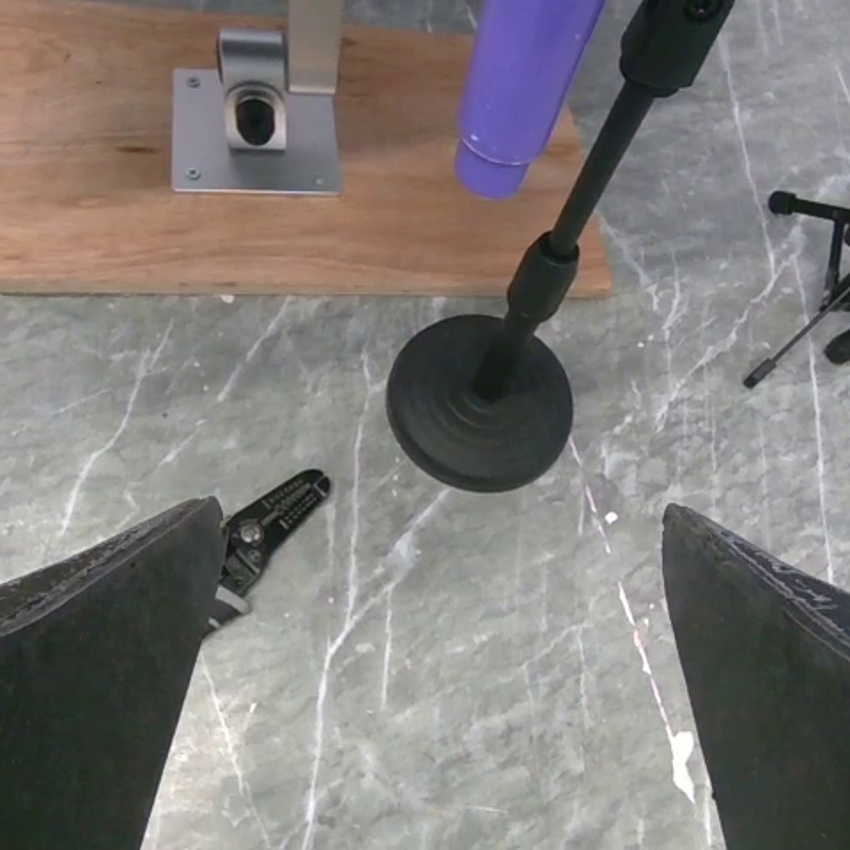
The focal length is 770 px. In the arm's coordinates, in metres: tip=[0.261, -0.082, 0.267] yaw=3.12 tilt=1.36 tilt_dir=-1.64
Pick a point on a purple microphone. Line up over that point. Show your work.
Purple microphone: at (519, 78)
Where the gripper would land: (343, 696)
Gap right in the image ≈ 0.021 m
Gap up in the image ≈ 0.138 m
Image right, in the arm's axes = (cos(yaw), sin(yaw)) = (cos(3.12), sin(3.12)) = (-1.000, 0.022)
Image up, in the arm's axes = (-sin(yaw), cos(yaw)) = (-0.022, -1.000)
Move = gap right × image right + gap up × image up = 0.021 × (-1.000, 0.022) + 0.138 × (-0.022, -1.000) = (-0.024, -0.138) m
Goal = tip + move = (0.261, -0.082) + (-0.024, -0.138) = (0.237, -0.220) m
Length of the move = √((-0.024)² + (-0.138)²) = 0.140 m
Lined up before the move (within 0.02 m)? 0.140 ≥ 0.02, so no
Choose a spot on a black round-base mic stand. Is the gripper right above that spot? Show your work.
Black round-base mic stand: at (479, 385)
Where the gripper would land: (343, 696)
Gap right in the image ≈ 0.059 m
Gap up in the image ≈ 0.163 m
Image right, in the arm's axes = (cos(yaw), sin(yaw)) = (cos(3.12), sin(3.12)) = (-1.000, 0.022)
Image up, in the arm's axes = (-sin(yaw), cos(yaw)) = (-0.022, -1.000)
Move = gap right × image right + gap up × image up = 0.059 × (-1.000, 0.022) + 0.163 × (-0.022, -1.000) = (-0.063, -0.162) m
Goal = tip + move = (0.261, -0.082) + (-0.063, -0.162) = (0.198, -0.244) m
Length of the move = √((-0.063)² + (-0.162)²) = 0.174 m
Lined up (within 0.02 m)? 0.174 ≥ 0.02, so no
